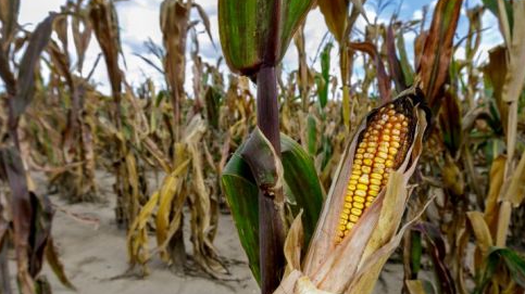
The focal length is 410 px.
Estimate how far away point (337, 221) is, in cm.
36.2
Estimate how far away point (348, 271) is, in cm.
33.4
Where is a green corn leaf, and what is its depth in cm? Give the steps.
Position in the image: (248, 195)
Edge pixels: (237, 229), (309, 156)
Apparent span = sqrt((309 - 237)**2 + (229 - 156)**2) = 103 px
True span ~ 10.0 cm
Distance from the camera = focal length * true span / apparent span = 410 * 10.0 / 103 = 39.8 cm
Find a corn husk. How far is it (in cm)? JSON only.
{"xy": [320, 284], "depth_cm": 32.9}
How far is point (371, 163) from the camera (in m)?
0.380
